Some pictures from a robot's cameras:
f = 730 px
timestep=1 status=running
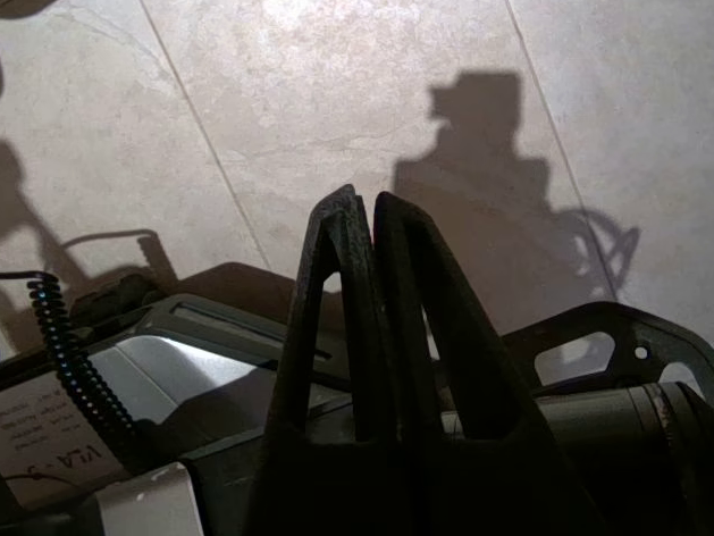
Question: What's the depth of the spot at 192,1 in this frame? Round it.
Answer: 26 in.

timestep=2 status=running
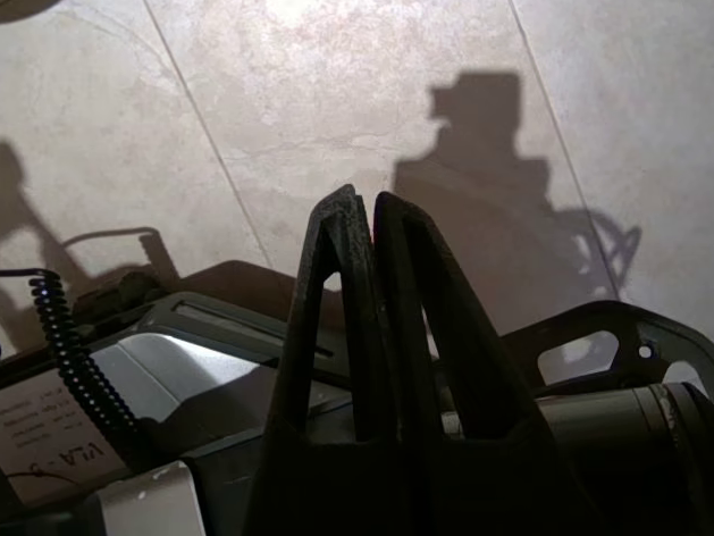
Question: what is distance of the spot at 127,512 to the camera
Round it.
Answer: 13 in.

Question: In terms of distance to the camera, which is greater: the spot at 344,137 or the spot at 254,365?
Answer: The spot at 344,137.

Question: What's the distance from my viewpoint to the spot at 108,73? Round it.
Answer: 27 in.

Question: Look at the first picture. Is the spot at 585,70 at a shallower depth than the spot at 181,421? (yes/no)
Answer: No.

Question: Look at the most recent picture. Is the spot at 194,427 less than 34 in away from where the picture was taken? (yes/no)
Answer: Yes.

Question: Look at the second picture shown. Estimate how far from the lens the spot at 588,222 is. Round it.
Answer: 28 in.

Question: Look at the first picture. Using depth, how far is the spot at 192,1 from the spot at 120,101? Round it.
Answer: 5 in.

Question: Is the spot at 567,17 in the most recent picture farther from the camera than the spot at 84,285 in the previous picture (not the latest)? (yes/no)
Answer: No.

